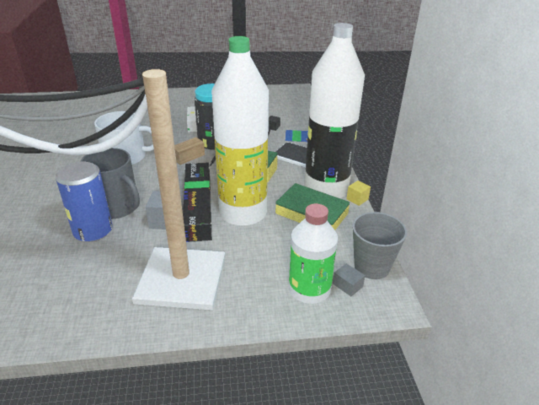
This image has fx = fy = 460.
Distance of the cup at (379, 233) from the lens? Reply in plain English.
Around 74.1 centimeters.
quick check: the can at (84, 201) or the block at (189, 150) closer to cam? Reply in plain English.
The can is closest.
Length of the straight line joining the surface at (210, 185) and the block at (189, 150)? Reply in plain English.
Close to 10.9 centimeters.
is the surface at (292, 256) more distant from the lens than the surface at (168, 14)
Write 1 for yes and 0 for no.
0
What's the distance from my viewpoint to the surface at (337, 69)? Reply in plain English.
Maybe 74.8 centimeters.
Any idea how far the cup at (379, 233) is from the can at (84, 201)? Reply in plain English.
Best guess: 46.9 centimeters.
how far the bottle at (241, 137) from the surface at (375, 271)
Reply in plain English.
Roughly 29.0 centimeters.
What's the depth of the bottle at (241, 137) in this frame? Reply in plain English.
That's 71.9 centimeters.
